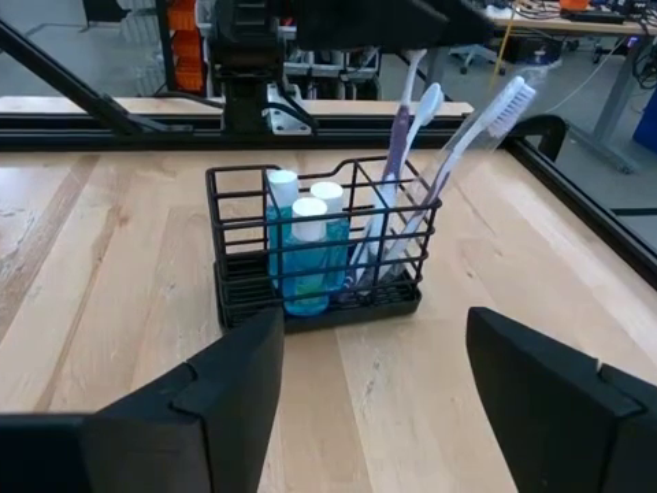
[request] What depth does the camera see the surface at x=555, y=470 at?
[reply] Roughly 71 mm.
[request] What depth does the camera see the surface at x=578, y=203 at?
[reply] Roughly 499 mm.
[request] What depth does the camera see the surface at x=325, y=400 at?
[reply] Roughly 287 mm.
